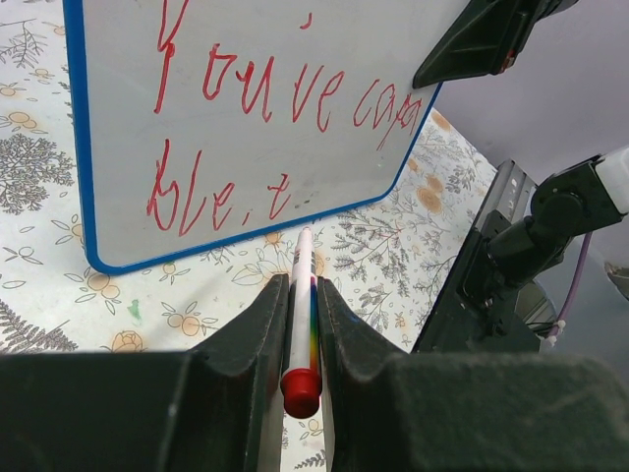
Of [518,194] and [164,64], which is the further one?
[518,194]

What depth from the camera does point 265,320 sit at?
9.8 centimetres

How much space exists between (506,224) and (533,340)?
16.7cm

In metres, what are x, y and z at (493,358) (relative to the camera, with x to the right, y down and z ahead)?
(0.017, 0.010, 0.034)

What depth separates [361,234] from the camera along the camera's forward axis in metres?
0.372

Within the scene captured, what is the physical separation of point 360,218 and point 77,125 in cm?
26.5

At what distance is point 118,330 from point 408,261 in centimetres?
27.0

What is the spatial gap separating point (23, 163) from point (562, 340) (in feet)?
1.837

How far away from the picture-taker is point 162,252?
251 mm

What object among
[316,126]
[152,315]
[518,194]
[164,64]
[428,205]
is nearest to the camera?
[164,64]

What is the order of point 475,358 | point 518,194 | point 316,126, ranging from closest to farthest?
point 475,358 < point 316,126 < point 518,194

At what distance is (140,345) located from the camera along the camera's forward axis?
0.726ft

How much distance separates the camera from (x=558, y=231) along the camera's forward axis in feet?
1.261

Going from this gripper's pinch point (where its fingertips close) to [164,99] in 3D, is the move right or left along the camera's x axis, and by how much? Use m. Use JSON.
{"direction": "left", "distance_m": 0.070}

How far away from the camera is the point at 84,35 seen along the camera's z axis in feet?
0.501

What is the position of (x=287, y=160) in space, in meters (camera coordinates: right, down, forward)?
(-0.014, -0.057, 0.279)

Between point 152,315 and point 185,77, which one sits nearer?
point 185,77

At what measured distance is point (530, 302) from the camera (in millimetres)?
460

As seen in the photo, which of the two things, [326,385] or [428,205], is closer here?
[326,385]

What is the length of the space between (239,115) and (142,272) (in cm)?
11.6

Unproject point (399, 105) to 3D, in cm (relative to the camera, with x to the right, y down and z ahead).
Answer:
(7.9, -11.4, 32.7)

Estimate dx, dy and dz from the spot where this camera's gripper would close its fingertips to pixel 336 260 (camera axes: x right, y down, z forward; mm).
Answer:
(27, 0, 188)

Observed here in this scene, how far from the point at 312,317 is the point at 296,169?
0.188m

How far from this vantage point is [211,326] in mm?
249

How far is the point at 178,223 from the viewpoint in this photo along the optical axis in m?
0.246

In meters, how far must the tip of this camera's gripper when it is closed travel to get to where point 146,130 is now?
0.118

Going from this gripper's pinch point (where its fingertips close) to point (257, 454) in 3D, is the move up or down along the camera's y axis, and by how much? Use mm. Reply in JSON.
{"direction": "down", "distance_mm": 20}
